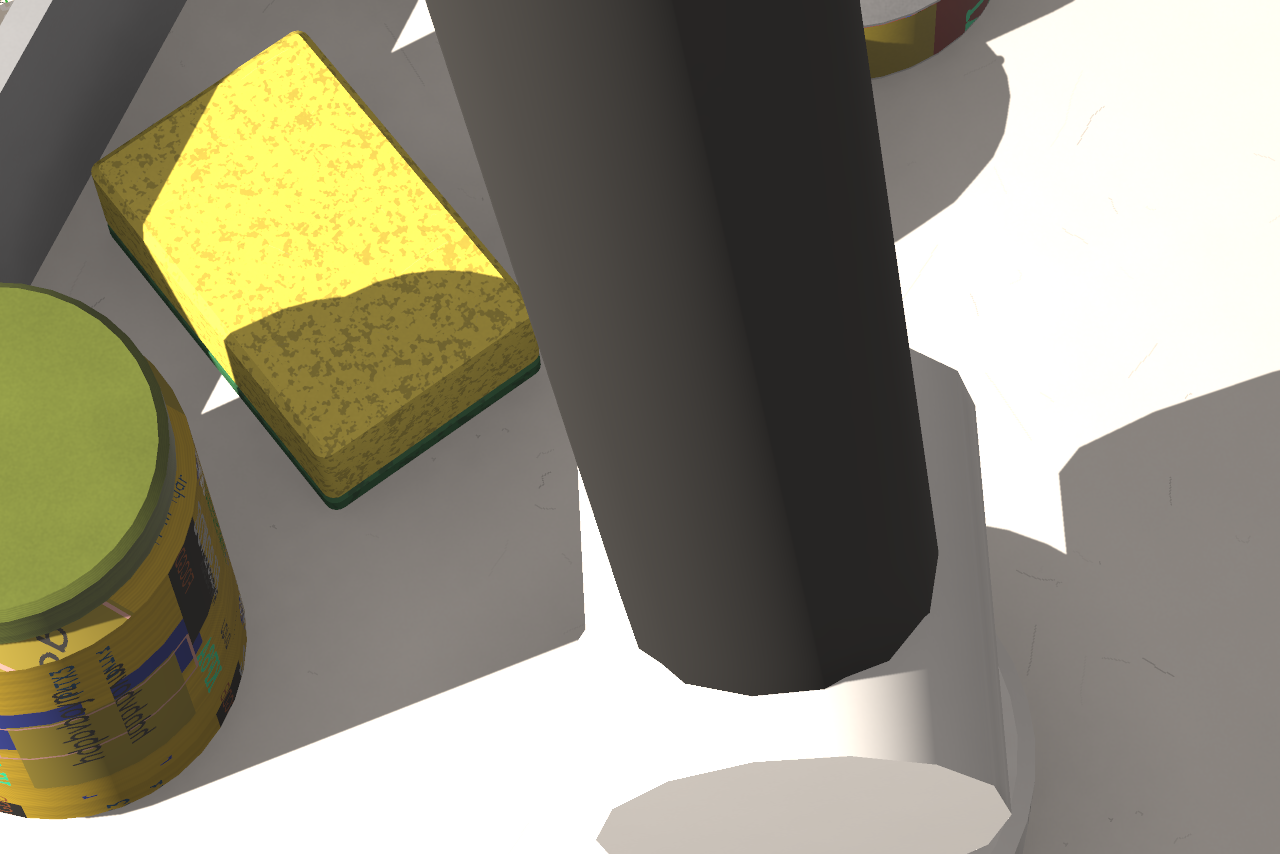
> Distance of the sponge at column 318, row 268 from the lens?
About 0.988 meters.
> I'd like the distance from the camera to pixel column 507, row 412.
About 1.009 meters.
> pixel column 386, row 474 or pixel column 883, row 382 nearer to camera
Pixel column 883, row 382.
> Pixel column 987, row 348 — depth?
About 1.012 meters.
